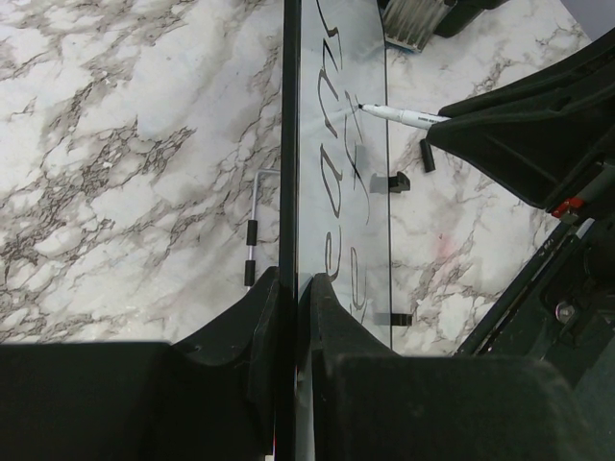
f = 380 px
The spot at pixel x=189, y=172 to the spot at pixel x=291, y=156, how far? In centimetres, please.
They're about 28.0 cm apart.
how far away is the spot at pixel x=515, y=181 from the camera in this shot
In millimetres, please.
It's roughly 218 mm from the lens.
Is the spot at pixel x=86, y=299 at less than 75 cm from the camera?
yes
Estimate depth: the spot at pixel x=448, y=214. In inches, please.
Close to 17.9 in.
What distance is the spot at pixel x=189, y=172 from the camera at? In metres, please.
Looks like 0.382 m.
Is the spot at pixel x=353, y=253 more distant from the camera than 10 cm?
yes
